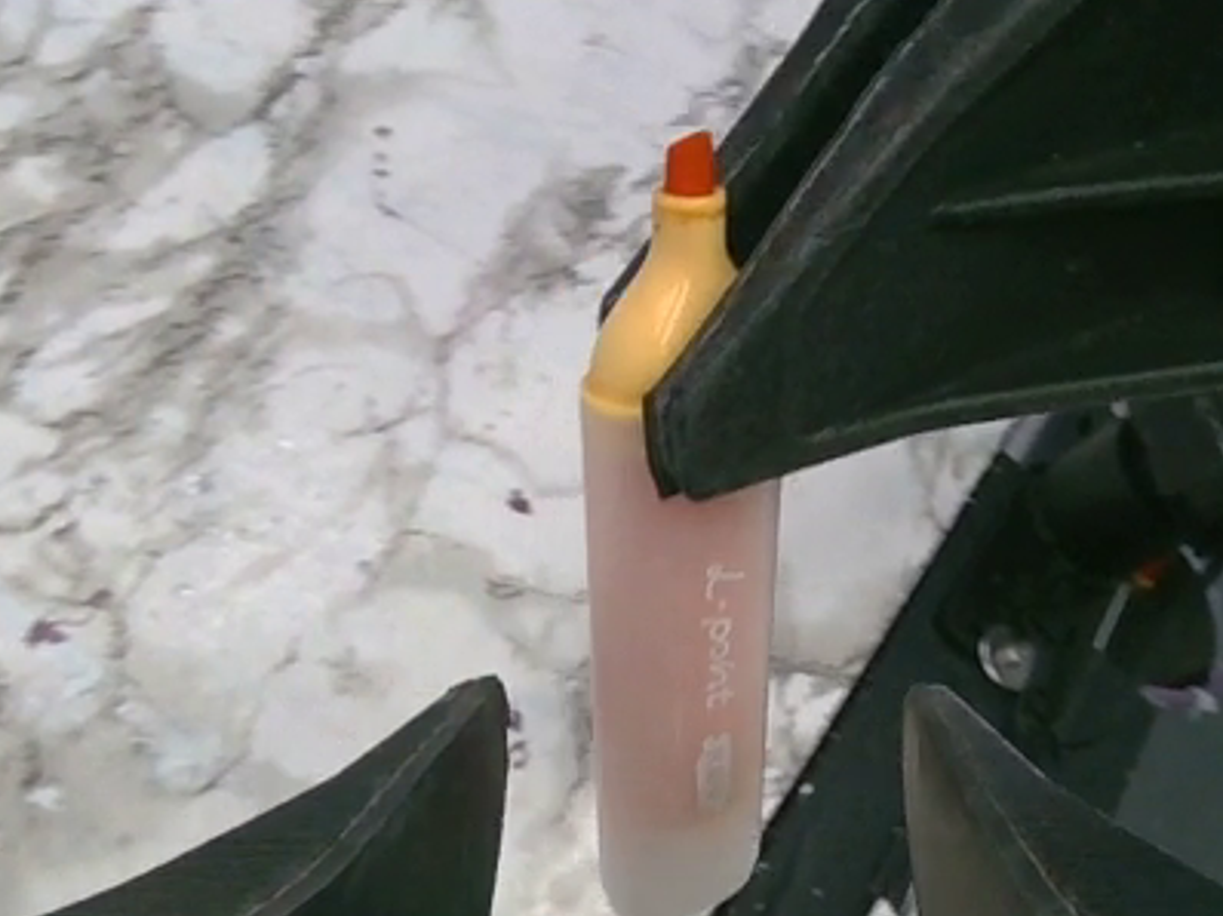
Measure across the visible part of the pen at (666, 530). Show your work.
Physical size ~ 2.2 cm
Opposite edges: (588, 533), (775, 526)
Apparent size = sqrt((775 - 588)**2 + (533 - 526)**2) = 187 px
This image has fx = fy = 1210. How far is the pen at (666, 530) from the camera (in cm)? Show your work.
Distance from the camera = focal length * physical size / apparent size = 1210 * 2.2 / 187 = 14.2 cm
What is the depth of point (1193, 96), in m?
0.127
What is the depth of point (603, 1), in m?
0.544
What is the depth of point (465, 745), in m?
0.124
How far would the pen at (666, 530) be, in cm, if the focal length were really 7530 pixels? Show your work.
Distance from the camera = focal length * physical size / apparent size = 7530 * 2.2 / 187 = 88.6 cm
